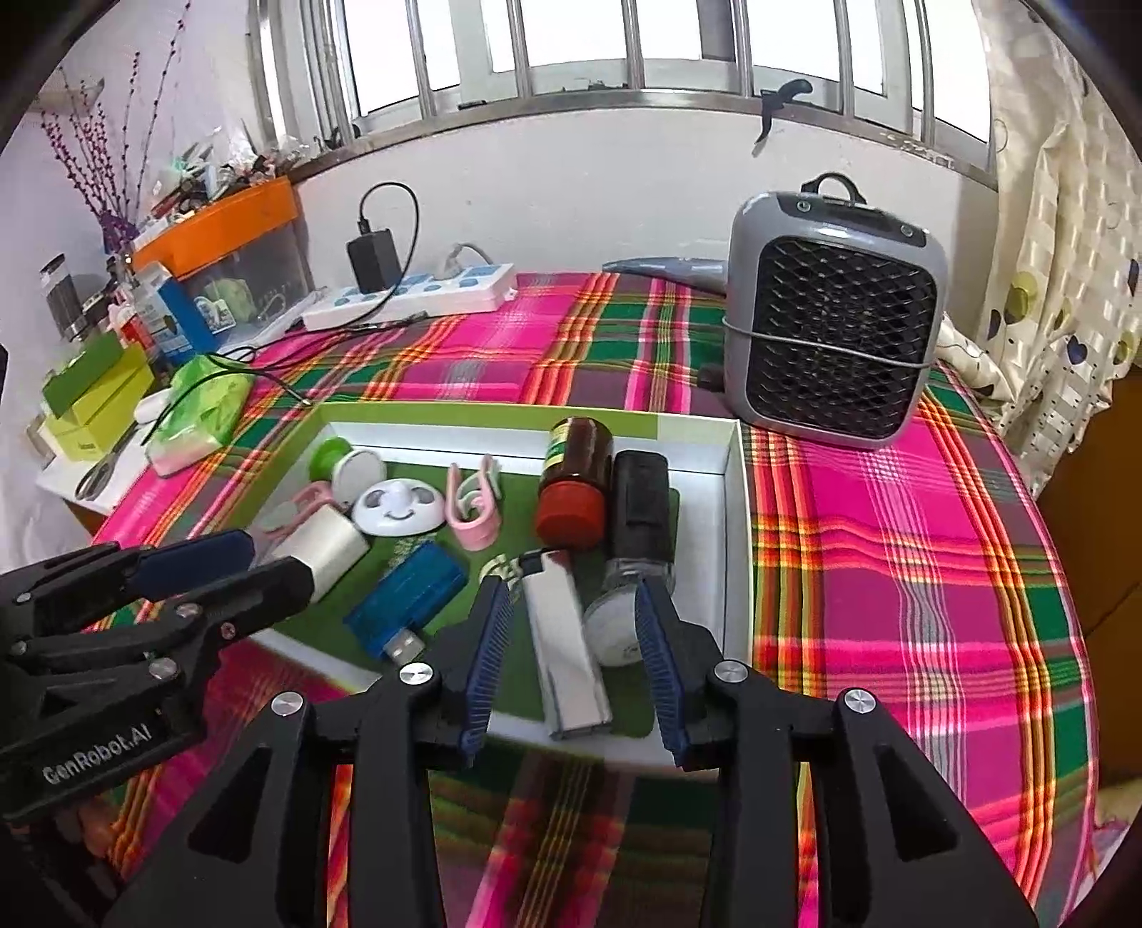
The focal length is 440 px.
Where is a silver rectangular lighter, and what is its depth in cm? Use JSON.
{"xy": [563, 643], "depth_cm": 15.0}
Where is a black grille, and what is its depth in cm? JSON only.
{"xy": [835, 315], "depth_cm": 16.5}
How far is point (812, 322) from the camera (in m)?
0.174
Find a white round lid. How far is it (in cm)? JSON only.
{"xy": [614, 629], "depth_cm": 14.0}
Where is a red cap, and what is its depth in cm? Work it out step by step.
Location: (571, 515)
Opposite edges: (536, 511), (604, 517)
Size in pixels = √((604 - 536)² + (517 - 511)²) = 68 px
Physical size ≈ 2.7 cm
Depth = focal length × physical size / size in pixels = 440 × 2.7 / 68 = 17.5 cm
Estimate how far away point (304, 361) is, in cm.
37.8
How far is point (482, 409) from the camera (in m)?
0.215
